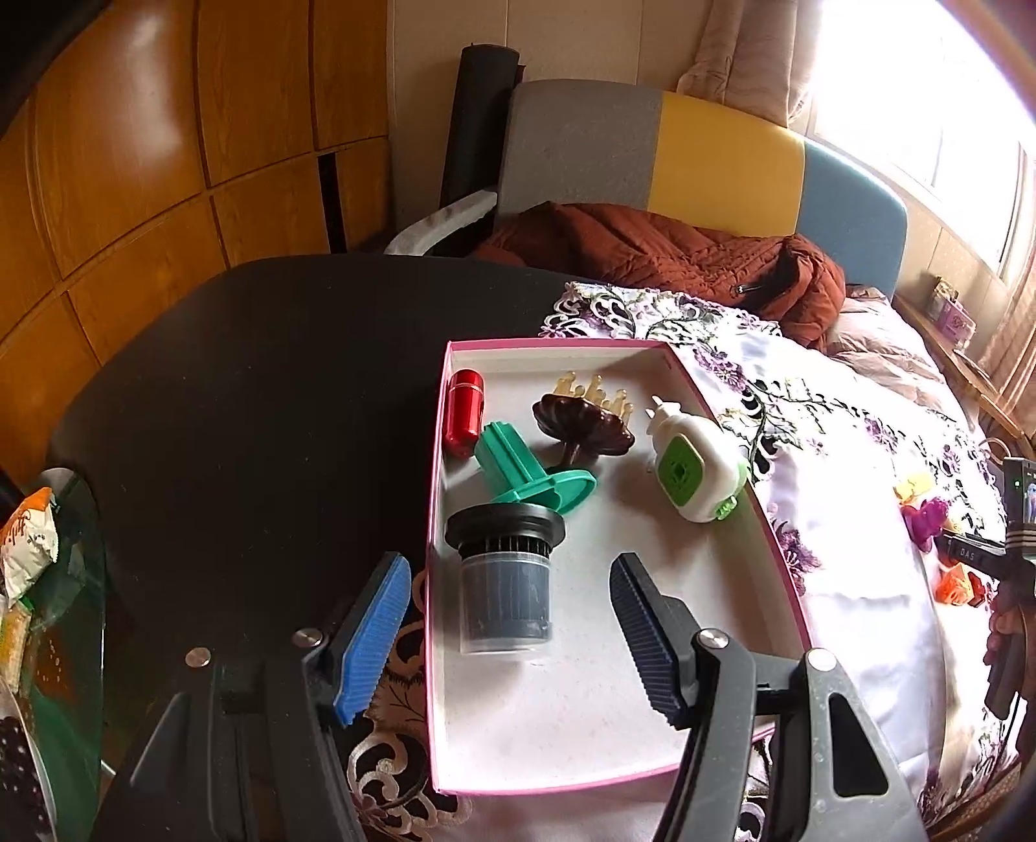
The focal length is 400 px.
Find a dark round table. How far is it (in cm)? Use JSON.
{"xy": [259, 388], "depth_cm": 32.1}
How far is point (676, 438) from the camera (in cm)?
22.5
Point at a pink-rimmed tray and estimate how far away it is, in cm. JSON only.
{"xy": [787, 586], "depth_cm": 17.2}
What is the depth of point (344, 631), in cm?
7.9
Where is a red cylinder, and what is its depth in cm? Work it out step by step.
Location: (463, 420)
Opposite edges: (444, 412), (482, 416)
Apparent size = sqrt((482 - 444)^2 + (416 - 412)^2) = 38 px
Physical size: about 2.6 cm
Depth = focal length * physical size / apparent size = 400 * 2.6 / 38 = 27.4 cm
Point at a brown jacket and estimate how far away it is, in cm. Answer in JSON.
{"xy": [660, 259], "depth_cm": 61.6}
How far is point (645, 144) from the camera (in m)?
0.70
